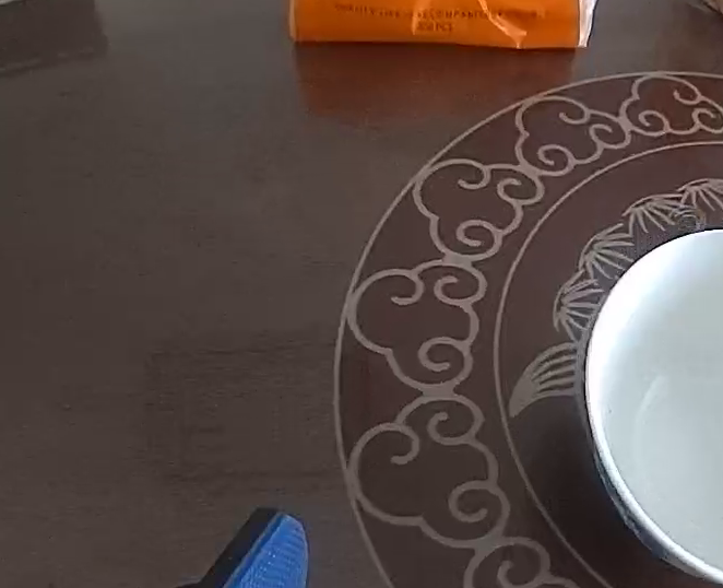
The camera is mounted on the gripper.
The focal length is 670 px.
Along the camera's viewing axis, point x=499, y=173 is 26.8 cm out.
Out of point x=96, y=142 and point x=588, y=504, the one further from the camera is point x=96, y=142.
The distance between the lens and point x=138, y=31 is 34.0 cm.
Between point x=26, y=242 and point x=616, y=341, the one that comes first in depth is point x=616, y=341.
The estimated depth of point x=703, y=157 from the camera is 26.9 cm.
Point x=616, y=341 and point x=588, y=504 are 6.0 cm apart.
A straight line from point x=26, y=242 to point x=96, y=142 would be 5.7 cm long.
